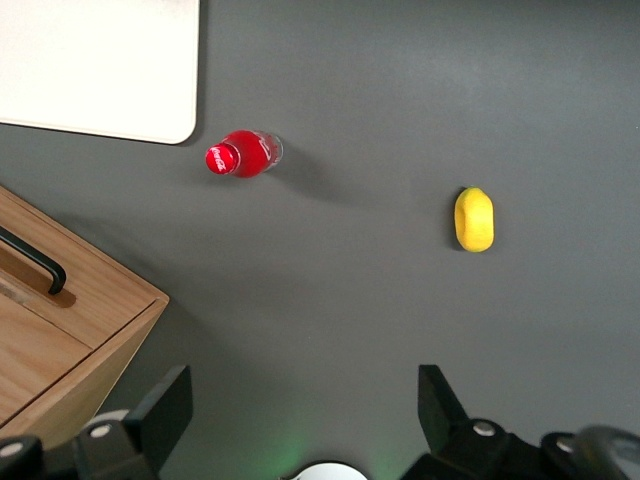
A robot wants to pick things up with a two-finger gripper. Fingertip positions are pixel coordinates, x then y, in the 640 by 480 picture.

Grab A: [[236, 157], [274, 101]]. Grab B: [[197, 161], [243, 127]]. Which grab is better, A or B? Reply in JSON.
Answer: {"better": "B", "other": "finger_hits_object"}

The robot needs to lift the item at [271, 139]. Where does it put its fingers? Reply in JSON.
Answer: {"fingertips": [[203, 181], [248, 125]]}

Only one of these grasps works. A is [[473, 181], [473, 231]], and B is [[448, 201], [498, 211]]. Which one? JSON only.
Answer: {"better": "B", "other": "finger_hits_object"}

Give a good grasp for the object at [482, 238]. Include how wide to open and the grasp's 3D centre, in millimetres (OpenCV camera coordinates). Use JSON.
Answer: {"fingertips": [[458, 251], [495, 196]], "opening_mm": 85, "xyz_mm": [201, -21, 509]}

